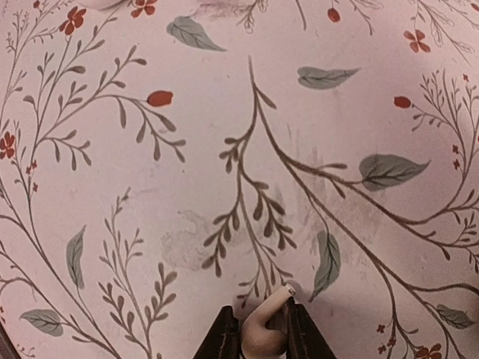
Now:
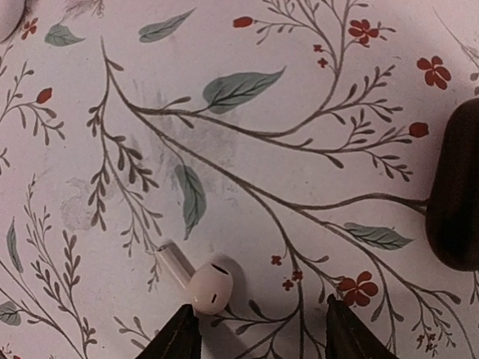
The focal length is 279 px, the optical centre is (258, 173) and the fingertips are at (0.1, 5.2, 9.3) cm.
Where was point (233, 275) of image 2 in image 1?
[342, 337]
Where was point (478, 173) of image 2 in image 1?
out of view
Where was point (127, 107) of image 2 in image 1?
[275, 153]
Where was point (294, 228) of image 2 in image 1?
[403, 304]
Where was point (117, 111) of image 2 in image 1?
[262, 153]
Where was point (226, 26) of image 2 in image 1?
[388, 101]
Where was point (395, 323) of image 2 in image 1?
out of view
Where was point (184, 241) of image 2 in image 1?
[307, 303]
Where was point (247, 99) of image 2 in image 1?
[396, 183]
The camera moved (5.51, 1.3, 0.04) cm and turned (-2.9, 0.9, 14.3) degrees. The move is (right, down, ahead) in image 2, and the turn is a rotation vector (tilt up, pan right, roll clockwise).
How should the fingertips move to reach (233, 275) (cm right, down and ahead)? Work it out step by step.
In image 1: (342, 337)
Lens distortion: too large to triangulate
Depth by eye ≈ 9.7 cm
Right of the camera ≈ -0.9 cm
Down from the camera ≈ 3.7 cm
From the fingertips = (right, down, depth) - fingertips = (-0.9, 3.7, 9.7) - (0.1, 5.2, 9.3) = (-1.0, -1.5, 0.4) cm
Would closing now pinch that exact spot? maybe
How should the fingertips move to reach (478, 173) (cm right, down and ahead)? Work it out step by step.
In image 1: out of view, so can't triangulate
Depth by eye ≈ 7.4 cm
Right of the camera ≈ 7.5 cm
Down from the camera ≈ 0.0 cm
From the fingertips = (right, down, depth) - fingertips = (7.5, 0.0, 7.4) - (0.1, 5.2, 9.3) = (7.4, -5.2, -1.9) cm
Would closing now pinch that exact spot? no
